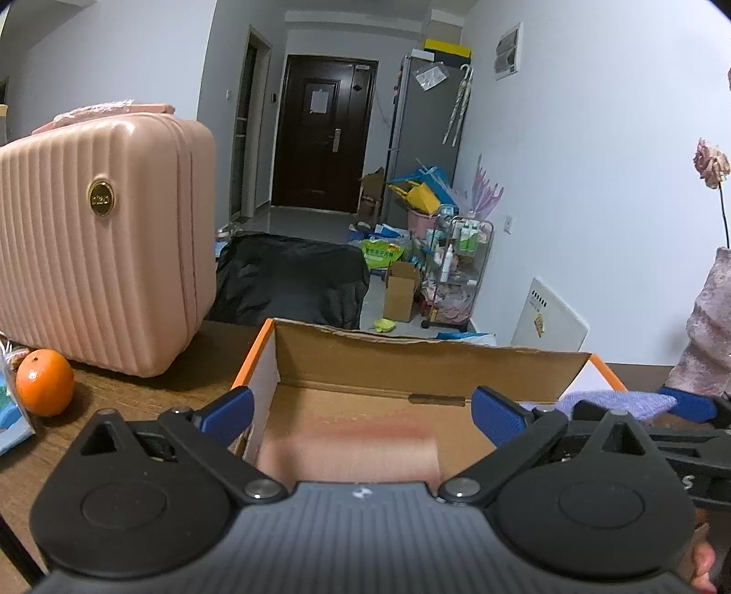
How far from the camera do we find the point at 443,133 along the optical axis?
2483 mm

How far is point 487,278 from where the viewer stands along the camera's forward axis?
1820mm

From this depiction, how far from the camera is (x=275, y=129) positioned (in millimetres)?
3993

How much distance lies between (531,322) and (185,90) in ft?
8.58

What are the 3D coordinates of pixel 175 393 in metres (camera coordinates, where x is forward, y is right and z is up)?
(0.275, -0.175, -0.081)

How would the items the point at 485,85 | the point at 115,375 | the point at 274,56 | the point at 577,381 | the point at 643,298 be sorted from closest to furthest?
the point at 115,375, the point at 577,381, the point at 643,298, the point at 485,85, the point at 274,56

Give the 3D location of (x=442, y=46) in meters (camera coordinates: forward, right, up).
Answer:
(2.244, 0.675, 2.207)

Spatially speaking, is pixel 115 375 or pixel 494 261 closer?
pixel 115 375

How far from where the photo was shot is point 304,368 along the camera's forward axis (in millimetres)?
306

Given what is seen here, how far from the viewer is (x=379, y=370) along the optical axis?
1.010ft

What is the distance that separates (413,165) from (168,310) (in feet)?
8.73

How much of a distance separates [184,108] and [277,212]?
2.38m

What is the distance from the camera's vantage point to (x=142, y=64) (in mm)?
1696

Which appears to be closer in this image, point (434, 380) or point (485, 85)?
point (434, 380)

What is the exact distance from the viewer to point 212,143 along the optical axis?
289mm

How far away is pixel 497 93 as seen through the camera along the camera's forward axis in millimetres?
1728

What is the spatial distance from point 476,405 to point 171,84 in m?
2.78

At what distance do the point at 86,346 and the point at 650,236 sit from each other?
1.13 meters

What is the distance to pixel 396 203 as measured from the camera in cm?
269.8

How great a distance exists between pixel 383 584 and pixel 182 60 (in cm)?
281.9

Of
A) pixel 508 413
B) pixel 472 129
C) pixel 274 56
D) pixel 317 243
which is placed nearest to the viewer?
pixel 508 413

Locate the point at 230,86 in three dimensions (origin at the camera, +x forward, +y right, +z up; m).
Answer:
(2.359, -1.157, 1.901)

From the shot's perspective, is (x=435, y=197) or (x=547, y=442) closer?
(x=547, y=442)
